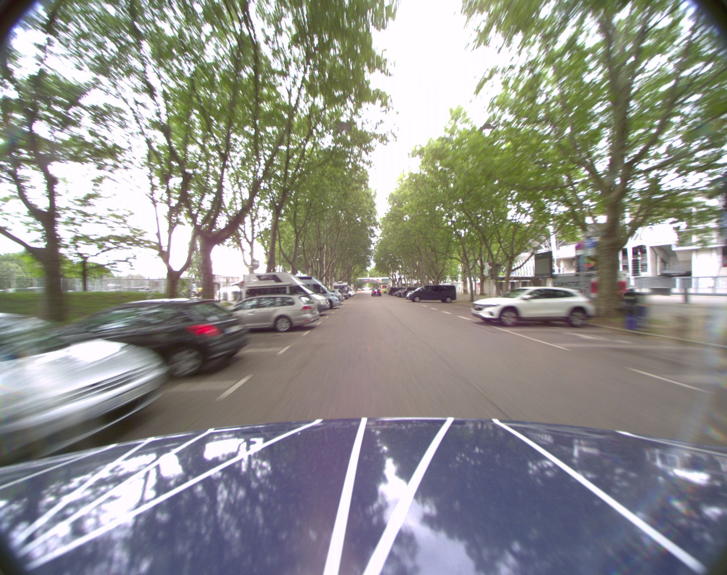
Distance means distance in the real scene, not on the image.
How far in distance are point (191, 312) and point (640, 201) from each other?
30.2 meters

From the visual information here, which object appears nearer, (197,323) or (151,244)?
(197,323)

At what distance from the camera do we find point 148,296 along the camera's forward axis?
2247cm

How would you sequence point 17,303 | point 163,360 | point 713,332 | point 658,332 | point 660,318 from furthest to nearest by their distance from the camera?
point 17,303
point 660,318
point 658,332
point 713,332
point 163,360

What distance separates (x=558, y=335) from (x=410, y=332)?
200 inches

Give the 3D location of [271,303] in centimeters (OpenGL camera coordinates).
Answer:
(-394, -54, -1071)

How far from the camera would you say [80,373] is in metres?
2.85

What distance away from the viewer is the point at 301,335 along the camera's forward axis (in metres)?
9.34

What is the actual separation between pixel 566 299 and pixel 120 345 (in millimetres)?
13536

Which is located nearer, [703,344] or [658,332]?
[703,344]

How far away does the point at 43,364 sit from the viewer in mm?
3010

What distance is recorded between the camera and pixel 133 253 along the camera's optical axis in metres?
28.4

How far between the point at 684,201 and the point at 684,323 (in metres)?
20.3

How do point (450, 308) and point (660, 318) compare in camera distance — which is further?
point (450, 308)

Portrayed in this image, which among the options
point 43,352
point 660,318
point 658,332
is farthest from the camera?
point 660,318

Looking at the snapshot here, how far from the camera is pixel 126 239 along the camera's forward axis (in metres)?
26.2

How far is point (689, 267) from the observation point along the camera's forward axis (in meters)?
67.5

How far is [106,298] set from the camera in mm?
18751

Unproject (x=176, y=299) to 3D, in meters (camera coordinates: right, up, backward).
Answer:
(-13.94, -0.66, -18.91)

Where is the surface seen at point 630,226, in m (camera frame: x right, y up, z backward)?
(21.05, 5.00, -20.23)

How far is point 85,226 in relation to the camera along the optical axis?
2542 centimetres

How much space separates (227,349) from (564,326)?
12528 mm

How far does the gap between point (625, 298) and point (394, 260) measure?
210 ft
